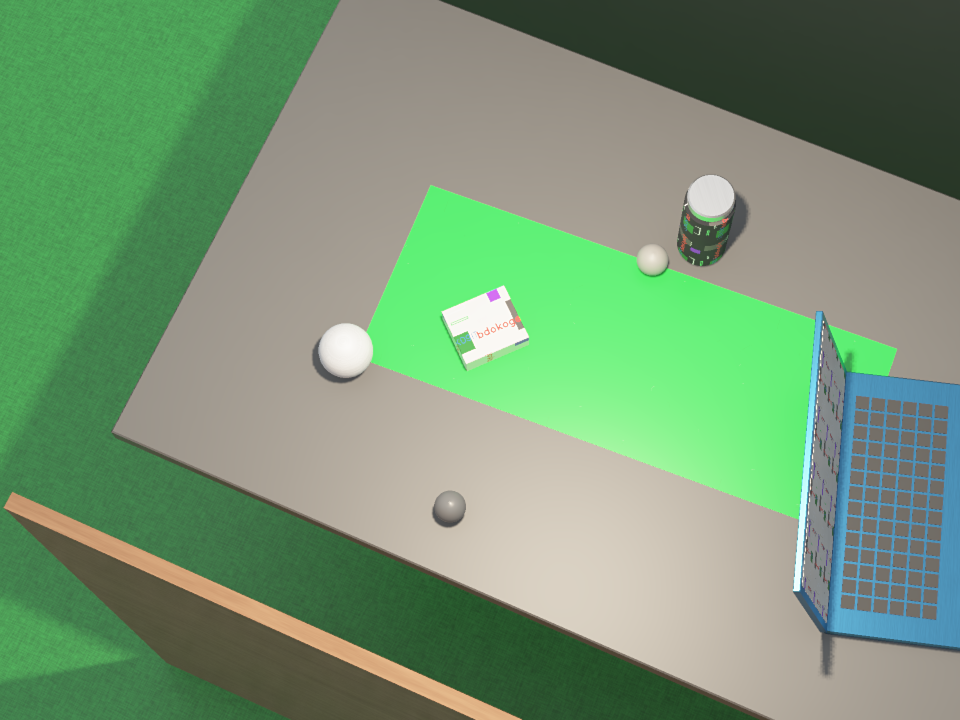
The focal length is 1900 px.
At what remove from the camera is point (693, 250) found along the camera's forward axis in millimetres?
2343

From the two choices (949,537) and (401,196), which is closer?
(949,537)

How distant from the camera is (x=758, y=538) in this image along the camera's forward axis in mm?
2273

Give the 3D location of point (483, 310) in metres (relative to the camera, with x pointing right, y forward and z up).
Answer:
(0.004, 2.346, 0.061)

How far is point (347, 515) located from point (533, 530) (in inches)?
8.85

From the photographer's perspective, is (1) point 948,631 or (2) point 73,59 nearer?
(1) point 948,631

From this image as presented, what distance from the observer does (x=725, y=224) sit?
89.43 inches

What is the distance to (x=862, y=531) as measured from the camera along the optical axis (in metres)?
2.259

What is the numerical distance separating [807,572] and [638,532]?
0.850ft

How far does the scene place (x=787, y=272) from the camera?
93.80 inches

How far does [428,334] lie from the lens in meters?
2.369

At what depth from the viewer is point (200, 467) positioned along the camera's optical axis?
232.2 centimetres

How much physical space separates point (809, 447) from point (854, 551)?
216 millimetres

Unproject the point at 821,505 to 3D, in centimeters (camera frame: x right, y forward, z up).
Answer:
(38.8, 216.4, -16.5)

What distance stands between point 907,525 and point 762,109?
0.784 metres

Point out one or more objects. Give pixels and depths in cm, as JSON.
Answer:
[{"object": "jar", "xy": [706, 220], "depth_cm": 225.4}]

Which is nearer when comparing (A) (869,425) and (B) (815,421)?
(B) (815,421)

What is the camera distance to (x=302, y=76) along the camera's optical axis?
8.172 ft
